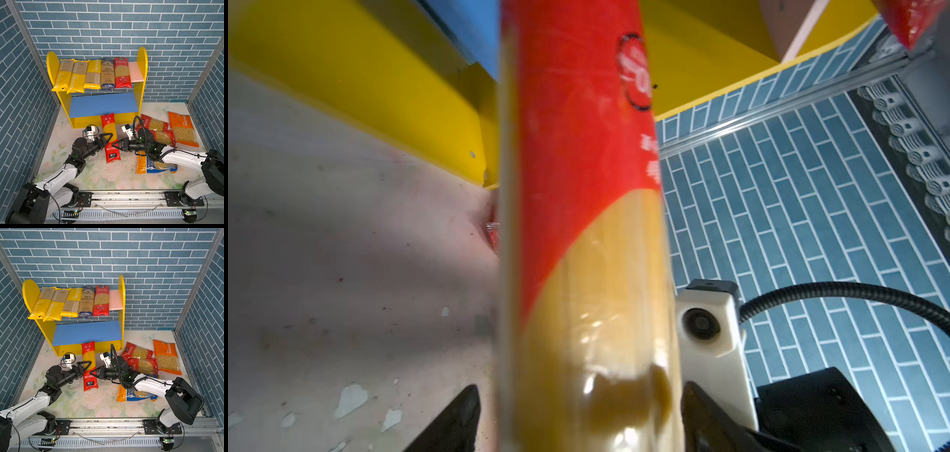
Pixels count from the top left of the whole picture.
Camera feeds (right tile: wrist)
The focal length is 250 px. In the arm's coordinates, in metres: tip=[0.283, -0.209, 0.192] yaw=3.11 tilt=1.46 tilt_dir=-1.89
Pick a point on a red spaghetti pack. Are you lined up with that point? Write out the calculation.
Red spaghetti pack: at (579, 156)
Going straight down, the gripper lands at: (577, 393)
Error right in the image: about -0.059 m
Error up in the image: about 0.048 m
Image right, in the arm's axes = (cos(yaw), sin(yaw)) = (cos(3.11), sin(3.11)) = (-1.000, 0.032)
Image up, in the arm's axes = (-sin(yaw), cos(yaw)) = (-0.032, -1.000)
Move = error right * image right + error up * image up = -0.059 * (-1.000, 0.032) + 0.048 * (-0.032, -1.000) = (0.057, -0.050) m
New position = tip + move = (0.283, -0.209) + (0.057, -0.050) = (0.340, -0.259) m
Length of the move = sqrt(0.057^2 + (-0.050)^2) = 0.076 m
Lined up (within 0.02 m)? 0.076 >= 0.02, so no
